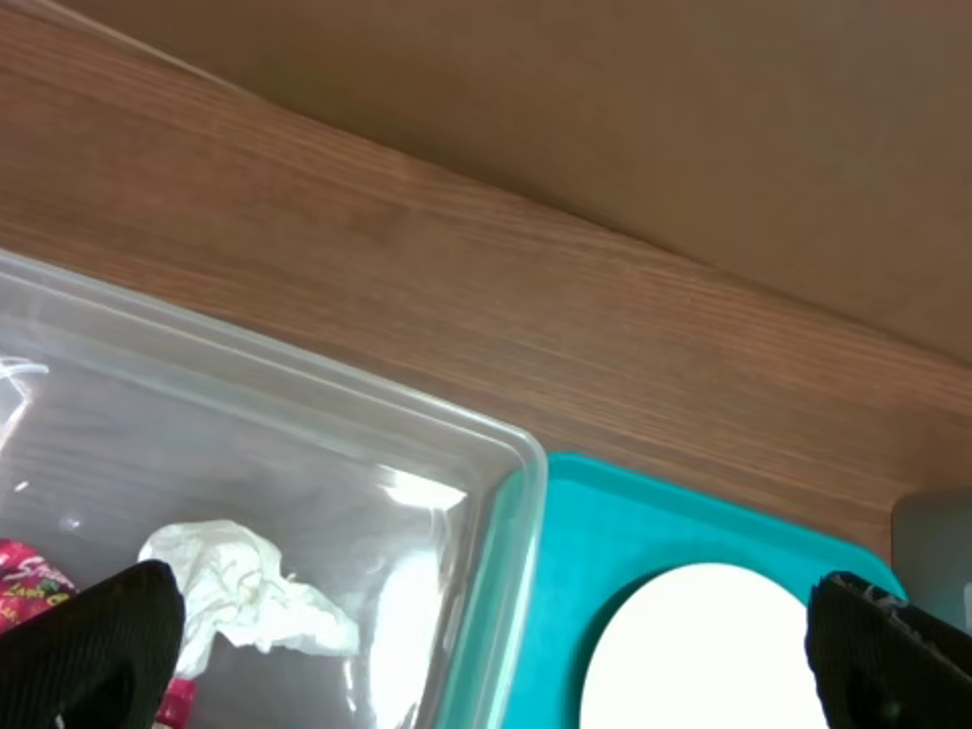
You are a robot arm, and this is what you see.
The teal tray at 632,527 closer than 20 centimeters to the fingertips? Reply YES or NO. NO
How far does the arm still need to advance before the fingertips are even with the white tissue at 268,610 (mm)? ~163 millimeters
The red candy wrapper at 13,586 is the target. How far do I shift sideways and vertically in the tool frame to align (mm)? Left 226 millimeters, down 154 millimeters
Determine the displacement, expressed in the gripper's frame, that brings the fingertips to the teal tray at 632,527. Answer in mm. Right 88 millimeters, down 212 millimeters, forward 270 millimeters
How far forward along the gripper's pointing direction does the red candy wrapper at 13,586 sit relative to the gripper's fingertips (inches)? ~6.2 inches
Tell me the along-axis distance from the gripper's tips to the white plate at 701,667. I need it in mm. ~214 millimeters
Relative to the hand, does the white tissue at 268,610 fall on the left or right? Left
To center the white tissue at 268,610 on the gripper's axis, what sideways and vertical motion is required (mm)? Left 112 millimeters, down 175 millimeters
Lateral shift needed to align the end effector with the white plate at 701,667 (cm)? Right 12.7 centimeters
